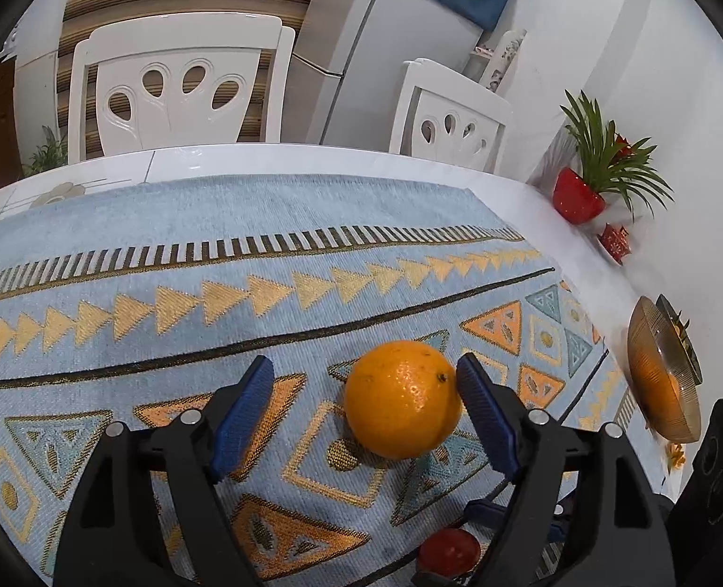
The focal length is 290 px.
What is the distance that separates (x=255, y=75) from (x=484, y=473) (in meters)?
0.55

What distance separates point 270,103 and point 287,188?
264 millimetres

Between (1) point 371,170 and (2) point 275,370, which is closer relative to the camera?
(2) point 275,370

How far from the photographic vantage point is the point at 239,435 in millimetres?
76

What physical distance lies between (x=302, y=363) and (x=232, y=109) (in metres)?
0.43

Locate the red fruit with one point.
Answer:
(450, 552)

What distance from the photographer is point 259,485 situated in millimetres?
99

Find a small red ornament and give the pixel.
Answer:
[615,242]

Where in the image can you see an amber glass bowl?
(664, 374)

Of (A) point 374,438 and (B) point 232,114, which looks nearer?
(A) point 374,438

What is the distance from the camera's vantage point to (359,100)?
0.84m

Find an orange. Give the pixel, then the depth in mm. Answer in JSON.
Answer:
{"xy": [403, 400], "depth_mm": 105}

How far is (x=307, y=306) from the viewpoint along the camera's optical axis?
0.537 feet

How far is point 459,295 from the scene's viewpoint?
0.21 m

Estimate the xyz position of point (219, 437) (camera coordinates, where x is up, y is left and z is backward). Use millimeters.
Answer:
(-40, 39, -66)

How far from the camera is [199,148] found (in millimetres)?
264

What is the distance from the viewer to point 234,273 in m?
0.16

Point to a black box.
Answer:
(711, 477)

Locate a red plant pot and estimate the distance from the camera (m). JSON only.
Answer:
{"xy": [577, 198], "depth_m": 0.542}

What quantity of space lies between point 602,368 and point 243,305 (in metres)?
0.35

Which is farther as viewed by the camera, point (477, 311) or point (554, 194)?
point (554, 194)

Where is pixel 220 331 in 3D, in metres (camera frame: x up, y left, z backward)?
(-0.020, 0.071, -0.134)

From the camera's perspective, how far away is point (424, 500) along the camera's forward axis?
0.387 feet
